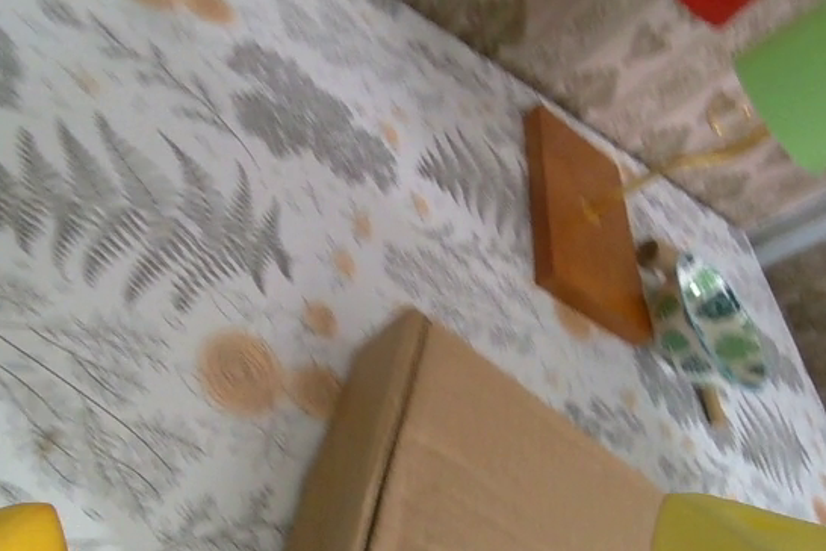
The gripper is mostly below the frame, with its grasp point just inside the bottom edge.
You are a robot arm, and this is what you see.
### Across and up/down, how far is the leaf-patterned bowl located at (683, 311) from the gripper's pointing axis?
You'd move 10.0 inches right and 4.8 inches down.

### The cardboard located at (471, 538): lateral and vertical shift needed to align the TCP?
I'd say 1.8 inches right and 4.2 inches down.

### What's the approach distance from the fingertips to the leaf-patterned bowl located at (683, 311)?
About 13.2 inches, forward only.

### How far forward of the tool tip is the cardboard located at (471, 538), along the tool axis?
Around 3.9 inches to go.

